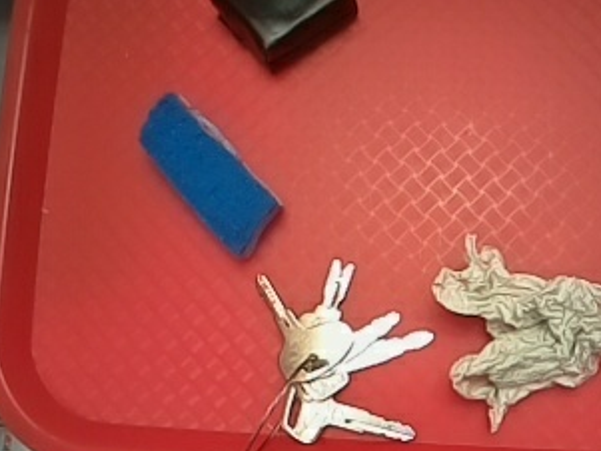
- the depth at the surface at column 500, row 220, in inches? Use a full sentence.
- Relative to the camera, the surface at column 500, row 220 sits at a depth of 10.9 in.
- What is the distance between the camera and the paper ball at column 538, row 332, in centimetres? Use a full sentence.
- From where the picture was taken, the paper ball at column 538, row 332 is about 24.5 cm away.
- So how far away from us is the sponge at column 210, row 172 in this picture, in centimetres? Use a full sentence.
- The camera is separated from the sponge at column 210, row 172 by 28.0 cm.
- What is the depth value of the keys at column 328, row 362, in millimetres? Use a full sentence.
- The camera is separated from the keys at column 328, row 362 by 273 mm.
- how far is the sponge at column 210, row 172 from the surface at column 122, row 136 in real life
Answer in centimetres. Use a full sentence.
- The Euclidean distance from the surface at column 122, row 136 to the sponge at column 210, row 172 measures 5.8 cm.
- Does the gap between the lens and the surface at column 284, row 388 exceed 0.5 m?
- Nope.
